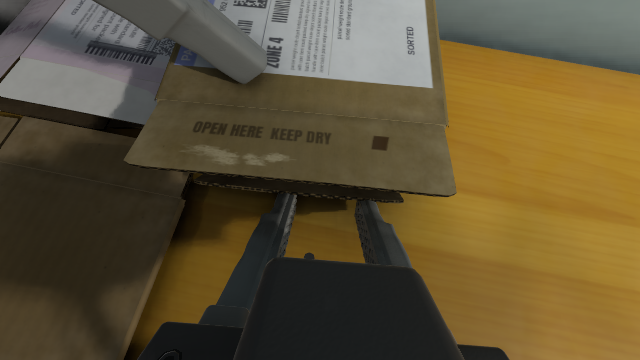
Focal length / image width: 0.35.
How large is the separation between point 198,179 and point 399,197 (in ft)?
0.427

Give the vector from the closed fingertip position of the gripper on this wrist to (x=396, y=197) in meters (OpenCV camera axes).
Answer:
(0.046, -0.004, -0.009)

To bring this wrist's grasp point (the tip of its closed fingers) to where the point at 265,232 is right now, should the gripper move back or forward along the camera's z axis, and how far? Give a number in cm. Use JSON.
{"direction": "back", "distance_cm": 5.6}

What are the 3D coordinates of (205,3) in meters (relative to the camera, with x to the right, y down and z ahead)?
(-0.041, -0.063, 0.087)

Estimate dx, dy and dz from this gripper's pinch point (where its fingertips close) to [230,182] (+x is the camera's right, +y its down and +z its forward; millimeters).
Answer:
(-62, -14, -11)

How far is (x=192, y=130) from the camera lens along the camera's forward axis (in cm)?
10.6

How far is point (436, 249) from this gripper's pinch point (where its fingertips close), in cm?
8.7

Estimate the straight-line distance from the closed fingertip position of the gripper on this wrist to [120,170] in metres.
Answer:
0.146

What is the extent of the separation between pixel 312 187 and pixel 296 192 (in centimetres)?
1.3

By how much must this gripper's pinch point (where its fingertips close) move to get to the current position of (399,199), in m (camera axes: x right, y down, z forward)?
(0.047, -0.003, -0.012)

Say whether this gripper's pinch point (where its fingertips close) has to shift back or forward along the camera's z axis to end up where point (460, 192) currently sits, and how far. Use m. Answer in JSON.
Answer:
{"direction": "forward", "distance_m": 0.022}

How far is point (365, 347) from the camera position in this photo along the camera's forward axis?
3.3cm

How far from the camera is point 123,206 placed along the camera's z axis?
6.38 inches

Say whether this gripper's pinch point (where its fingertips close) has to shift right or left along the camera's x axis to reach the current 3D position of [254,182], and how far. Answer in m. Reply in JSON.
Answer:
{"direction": "left", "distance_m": 0.048}

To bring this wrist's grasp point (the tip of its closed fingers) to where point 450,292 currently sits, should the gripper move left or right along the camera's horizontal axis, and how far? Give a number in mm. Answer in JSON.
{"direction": "right", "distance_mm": 85}

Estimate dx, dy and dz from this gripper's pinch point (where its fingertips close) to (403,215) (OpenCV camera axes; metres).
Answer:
(0.058, 0.011, 0.015)

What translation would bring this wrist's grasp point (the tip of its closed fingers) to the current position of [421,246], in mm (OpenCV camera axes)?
(69, 33, 8)

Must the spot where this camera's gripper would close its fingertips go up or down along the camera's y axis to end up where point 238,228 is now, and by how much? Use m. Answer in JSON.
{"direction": "down", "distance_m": 0.019}

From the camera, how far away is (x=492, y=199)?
0.621ft
